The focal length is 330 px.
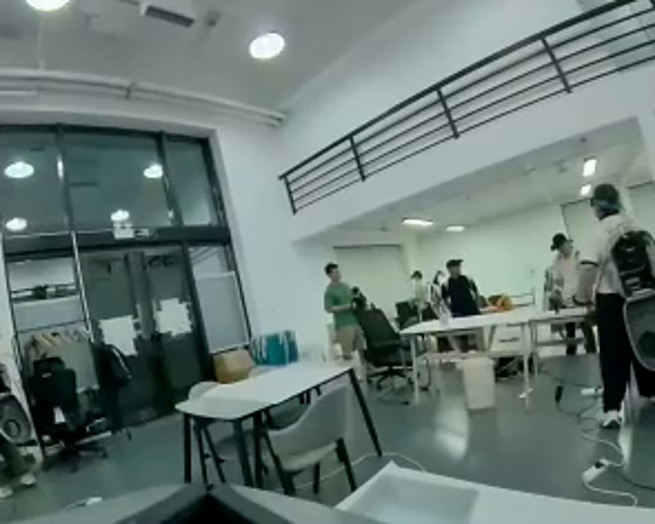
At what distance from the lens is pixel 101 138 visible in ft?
14.650

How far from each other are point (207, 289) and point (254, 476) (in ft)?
13.357

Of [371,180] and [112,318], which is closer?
[112,318]

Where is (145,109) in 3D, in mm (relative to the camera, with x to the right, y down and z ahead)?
(-2812, -2659, 4881)

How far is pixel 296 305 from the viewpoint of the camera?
6189 millimetres

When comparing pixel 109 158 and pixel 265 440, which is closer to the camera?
pixel 265 440

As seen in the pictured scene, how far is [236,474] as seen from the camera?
85.45 inches

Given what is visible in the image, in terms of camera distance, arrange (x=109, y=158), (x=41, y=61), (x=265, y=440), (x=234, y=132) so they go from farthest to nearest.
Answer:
(x=234, y=132) → (x=109, y=158) → (x=41, y=61) → (x=265, y=440)

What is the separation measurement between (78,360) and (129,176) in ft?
9.935

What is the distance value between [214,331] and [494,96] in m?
5.183

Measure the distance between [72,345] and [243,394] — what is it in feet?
9.619

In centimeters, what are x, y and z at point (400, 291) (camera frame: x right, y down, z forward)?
(190.9, 74.6, 903.6)

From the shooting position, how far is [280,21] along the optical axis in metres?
5.192

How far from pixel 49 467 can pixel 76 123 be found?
16.149ft

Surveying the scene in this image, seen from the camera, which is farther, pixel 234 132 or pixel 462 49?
pixel 234 132

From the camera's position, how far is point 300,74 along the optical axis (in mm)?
6231

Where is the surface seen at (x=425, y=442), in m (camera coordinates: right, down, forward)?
(0.814, 1.329, 2.422)

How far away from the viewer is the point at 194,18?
360.1cm

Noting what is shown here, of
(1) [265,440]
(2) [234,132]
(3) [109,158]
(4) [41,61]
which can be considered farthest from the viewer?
(2) [234,132]

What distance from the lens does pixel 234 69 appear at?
5.799 m

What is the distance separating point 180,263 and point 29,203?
2.417m

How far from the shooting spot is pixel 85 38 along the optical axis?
3662mm

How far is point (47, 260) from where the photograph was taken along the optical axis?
10.894 ft
